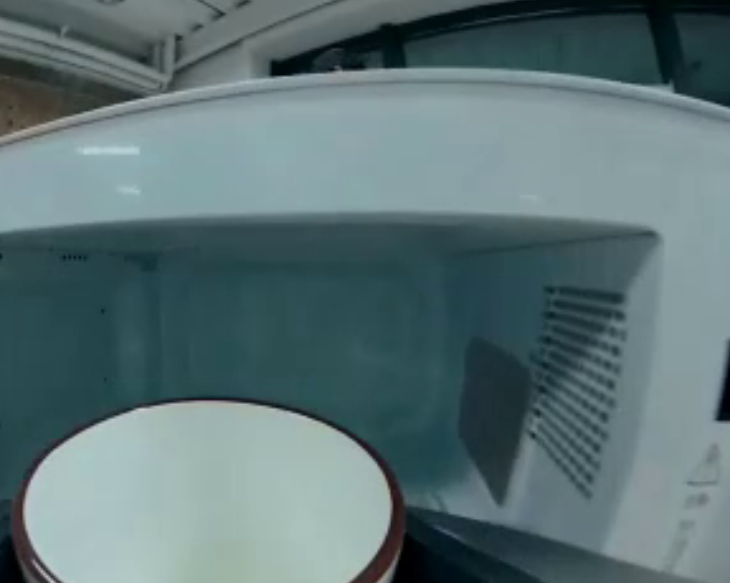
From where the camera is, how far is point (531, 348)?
0.175 meters

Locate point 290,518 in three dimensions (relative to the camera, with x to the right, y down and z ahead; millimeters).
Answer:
(-12, 42, 65)

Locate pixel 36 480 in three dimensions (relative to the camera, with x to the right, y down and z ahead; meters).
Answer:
(-0.062, 0.038, 0.051)

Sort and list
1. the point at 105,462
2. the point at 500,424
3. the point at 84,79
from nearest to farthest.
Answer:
the point at 105,462 < the point at 500,424 < the point at 84,79

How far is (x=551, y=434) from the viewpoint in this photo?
0.146m

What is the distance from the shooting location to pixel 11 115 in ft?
5.944

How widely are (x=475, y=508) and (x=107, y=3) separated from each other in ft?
8.617

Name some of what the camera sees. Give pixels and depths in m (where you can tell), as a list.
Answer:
- cup (209, 563): 0.051 m
- microwave (267, 323)

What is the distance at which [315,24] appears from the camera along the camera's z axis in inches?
94.79

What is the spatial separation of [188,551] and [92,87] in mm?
3593

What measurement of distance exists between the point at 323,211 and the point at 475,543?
0.259ft

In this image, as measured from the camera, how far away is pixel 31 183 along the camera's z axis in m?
0.090

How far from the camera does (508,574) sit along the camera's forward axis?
0.193 ft

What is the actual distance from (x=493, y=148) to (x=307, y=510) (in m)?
0.089

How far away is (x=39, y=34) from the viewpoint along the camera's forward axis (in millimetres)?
1673

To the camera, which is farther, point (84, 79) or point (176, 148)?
point (84, 79)

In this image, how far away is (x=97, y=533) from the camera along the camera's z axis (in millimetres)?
48
